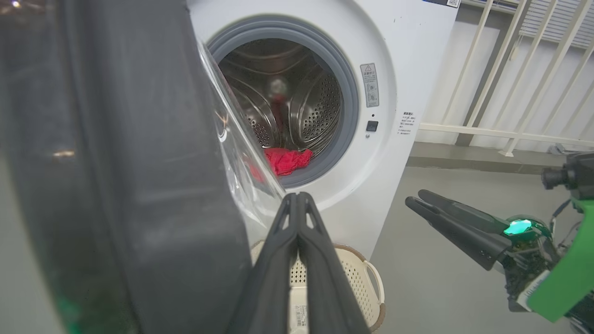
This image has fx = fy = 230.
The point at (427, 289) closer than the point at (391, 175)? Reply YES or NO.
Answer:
NO.
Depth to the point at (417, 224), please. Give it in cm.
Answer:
94.6
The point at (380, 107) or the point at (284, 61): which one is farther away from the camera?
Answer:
point at (284, 61)
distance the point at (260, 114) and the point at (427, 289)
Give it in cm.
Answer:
79.7
